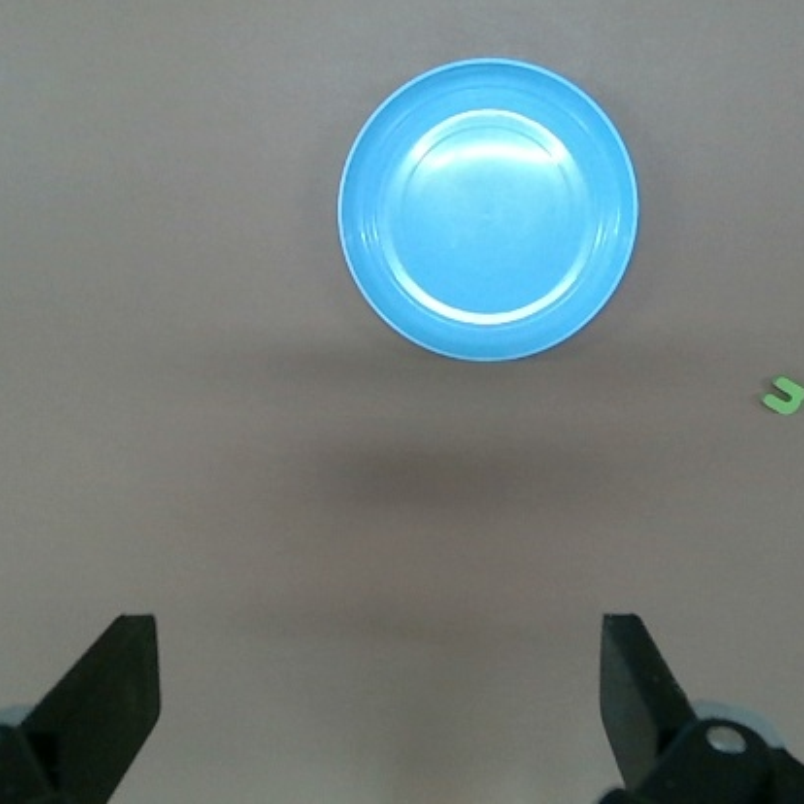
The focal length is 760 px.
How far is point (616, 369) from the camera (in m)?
0.535
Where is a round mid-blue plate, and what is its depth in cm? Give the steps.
Position in the image: (490, 201)
Edge pixels: (382, 316), (594, 103)
Size in pixels = sqrt((594 - 382)^2 + (316 - 103)^2) = 301 px
Physical size: about 19.6 cm
Depth = focal length * physical size / size in pixels = 760 * 19.6 / 301 = 49.5 cm
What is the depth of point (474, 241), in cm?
51.8
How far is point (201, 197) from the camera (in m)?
0.529
